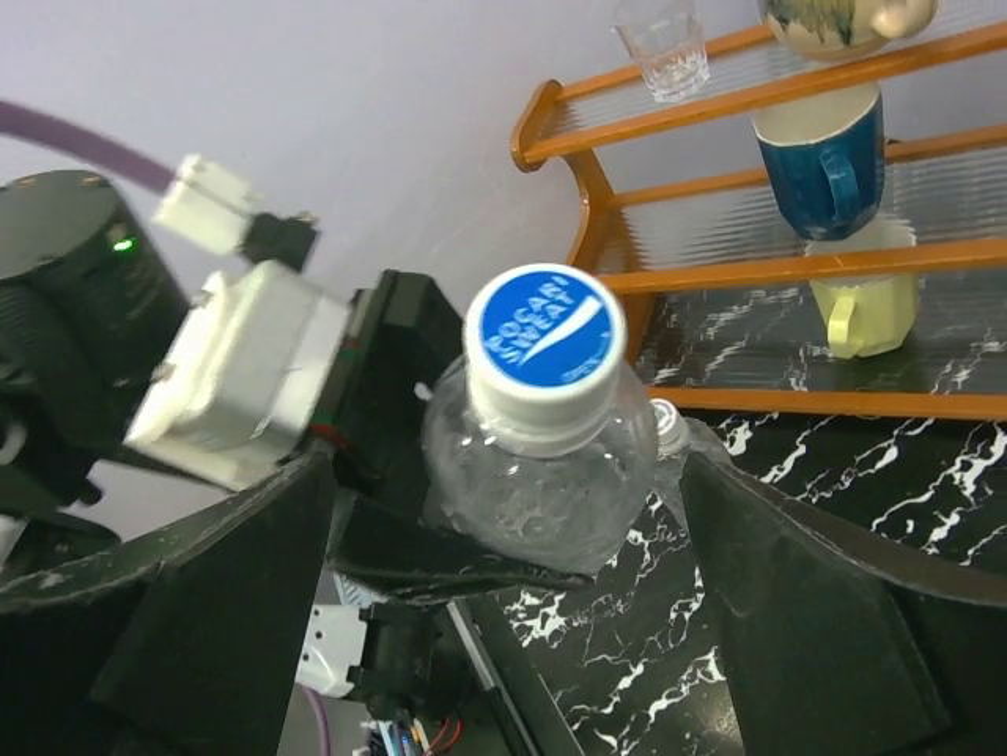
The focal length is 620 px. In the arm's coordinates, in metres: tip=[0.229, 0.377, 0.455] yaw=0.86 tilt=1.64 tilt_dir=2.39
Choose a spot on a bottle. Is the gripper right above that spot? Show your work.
Bottle: pixel (540, 429)
Where the gripper would land: (502, 465)
Offset right in the picture ≈ 0.023 m
Offset up in the picture ≈ -0.017 m, ignoring height (the point only appears above the landing spot because of the viewpoint)
Picture right, in the arm's axes = (cos(yaw), sin(yaw)) = (cos(0.86), sin(0.86)) = (0.652, 0.758)
Picture up, in the arm's axes = (-sin(yaw), cos(yaw)) = (-0.758, 0.652)
Move = offset right × picture right + offset up × picture up = 0.023 × (0.652, 0.758) + (-0.017) × (-0.758, 0.652) = (0.028, 0.006) m
Target = tip + move = (0.229, 0.377) + (0.028, 0.006) = (0.257, 0.383) m
Distance to move = √(0.028² + 0.006²) = 0.029 m
Lined up (within 0.02 m)? 0.029 ≥ 0.02, so no
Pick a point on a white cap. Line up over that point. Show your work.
White cap: pixel (543, 342)
Where the gripper would land: (502, 465)
Offset right in the picture ≈ 0.030 m
Offset up in the picture ≈ -0.010 m, ignoring height (the point only appears above the landing spot because of the viewpoint)
Picture right, in the arm's axes = (cos(yaw), sin(yaw)) = (cos(0.86), sin(0.86)) = (0.652, 0.758)
Picture up, in the arm's axes = (-sin(yaw), cos(yaw)) = (-0.758, 0.652)
Move = offset right × picture right + offset up × picture up = 0.030 × (0.652, 0.758) + (-0.010) × (-0.758, 0.652) = (0.027, 0.016) m
Target = tip + move = (0.229, 0.377) + (0.027, 0.016) = (0.256, 0.393) m
Distance to move = √(0.027² + 0.016²) = 0.031 m
Lined up to begin with (within 0.02 m)? 0.031 ≥ 0.02, so no
